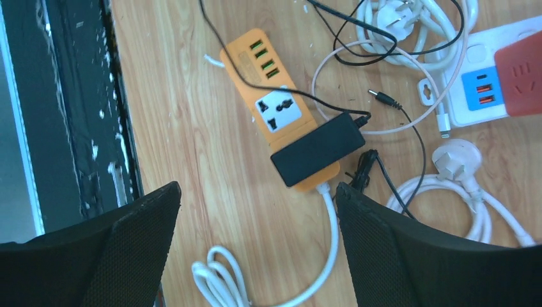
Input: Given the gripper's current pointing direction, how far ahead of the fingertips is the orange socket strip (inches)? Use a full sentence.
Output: The gripper's remaining advance to be level with the orange socket strip is 6.0 inches.
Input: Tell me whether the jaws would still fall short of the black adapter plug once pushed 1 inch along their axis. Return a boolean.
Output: True
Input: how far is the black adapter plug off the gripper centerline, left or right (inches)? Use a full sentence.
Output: The TCP must translate sideways to align with the black adapter plug, by 2.2 inches to the right.
